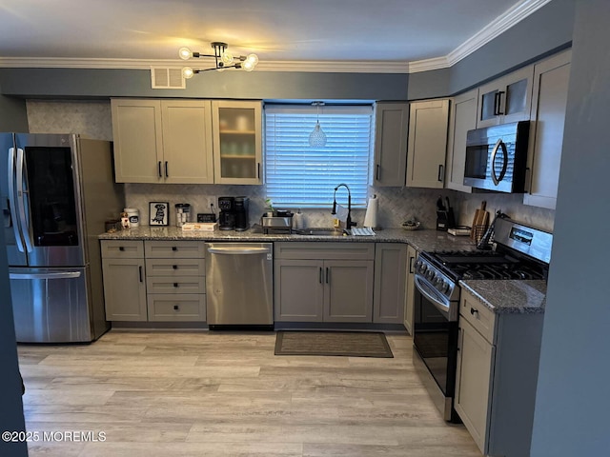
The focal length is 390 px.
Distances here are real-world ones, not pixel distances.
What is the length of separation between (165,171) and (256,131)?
3.12ft

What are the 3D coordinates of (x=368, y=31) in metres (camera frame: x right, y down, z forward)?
(0.44, -1.36, 2.73)

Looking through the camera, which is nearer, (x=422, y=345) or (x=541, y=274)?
(x=541, y=274)

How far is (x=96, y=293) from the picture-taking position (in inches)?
139

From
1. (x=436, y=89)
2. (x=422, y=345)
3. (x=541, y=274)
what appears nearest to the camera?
(x=541, y=274)

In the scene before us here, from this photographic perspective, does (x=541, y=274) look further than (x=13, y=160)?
No

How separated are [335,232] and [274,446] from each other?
2106 mm

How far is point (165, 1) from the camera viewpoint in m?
2.23

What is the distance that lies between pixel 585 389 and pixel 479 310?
1282mm

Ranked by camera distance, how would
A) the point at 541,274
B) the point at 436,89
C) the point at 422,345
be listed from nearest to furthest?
the point at 541,274 < the point at 422,345 < the point at 436,89

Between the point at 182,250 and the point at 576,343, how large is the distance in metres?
3.21

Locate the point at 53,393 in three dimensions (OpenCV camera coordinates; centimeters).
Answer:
(-173, 114, 271)

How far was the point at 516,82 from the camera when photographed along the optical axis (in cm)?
244

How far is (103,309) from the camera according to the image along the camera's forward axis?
3621mm

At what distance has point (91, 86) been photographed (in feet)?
11.8

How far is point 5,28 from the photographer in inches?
106

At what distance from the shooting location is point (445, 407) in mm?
2439

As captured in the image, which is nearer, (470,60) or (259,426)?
(259,426)

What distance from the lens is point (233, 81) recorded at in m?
3.63

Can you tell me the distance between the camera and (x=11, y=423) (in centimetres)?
95

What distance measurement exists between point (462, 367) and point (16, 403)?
213cm

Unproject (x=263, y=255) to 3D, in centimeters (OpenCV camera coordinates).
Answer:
(-37, 25, 356)

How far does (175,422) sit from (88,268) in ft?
5.50
